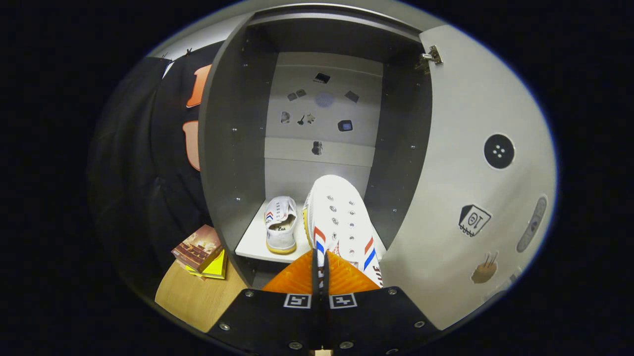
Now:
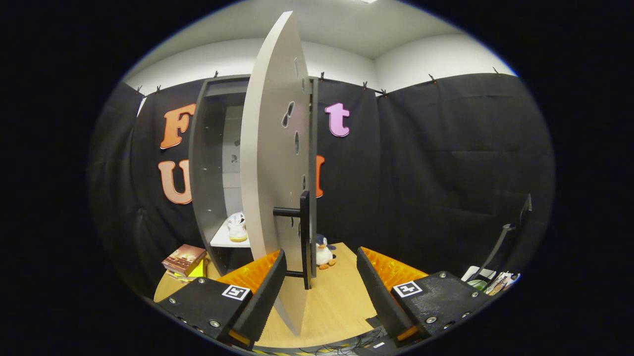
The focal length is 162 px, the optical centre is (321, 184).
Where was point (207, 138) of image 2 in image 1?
[244, 81]
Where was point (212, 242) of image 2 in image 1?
[237, 249]
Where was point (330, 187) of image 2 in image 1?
hidden
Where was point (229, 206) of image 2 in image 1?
[271, 187]
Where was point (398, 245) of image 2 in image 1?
hidden
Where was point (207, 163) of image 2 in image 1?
[239, 121]
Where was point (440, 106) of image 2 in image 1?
out of view
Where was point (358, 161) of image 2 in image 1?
hidden
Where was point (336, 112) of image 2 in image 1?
hidden
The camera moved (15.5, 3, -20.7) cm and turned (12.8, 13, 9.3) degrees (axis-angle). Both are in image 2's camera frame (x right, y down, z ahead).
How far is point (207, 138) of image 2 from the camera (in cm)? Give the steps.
Match in image 1: (244, 81)
Lens distortion: too large to triangulate
Depth ≈ 44.4 cm
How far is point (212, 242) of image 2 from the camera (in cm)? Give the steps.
Match in image 1: (237, 249)
Lens distortion: too large to triangulate
Depth ≈ 40.0 cm
